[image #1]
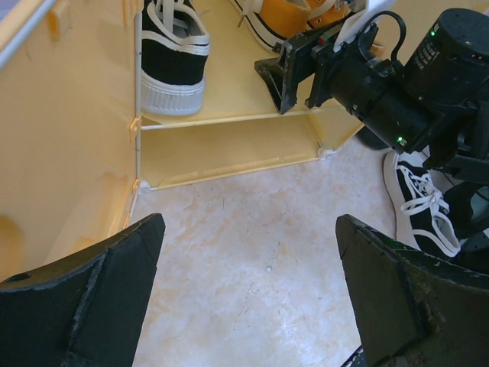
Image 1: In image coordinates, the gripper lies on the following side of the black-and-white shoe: left.
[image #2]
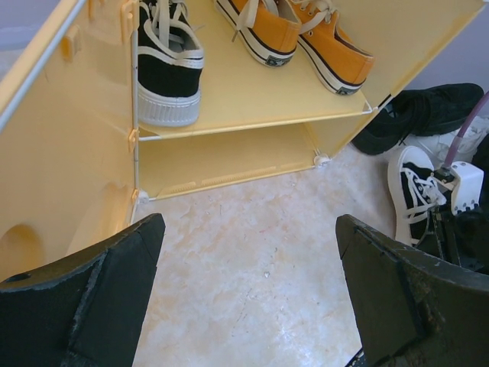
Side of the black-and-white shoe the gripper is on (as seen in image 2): right
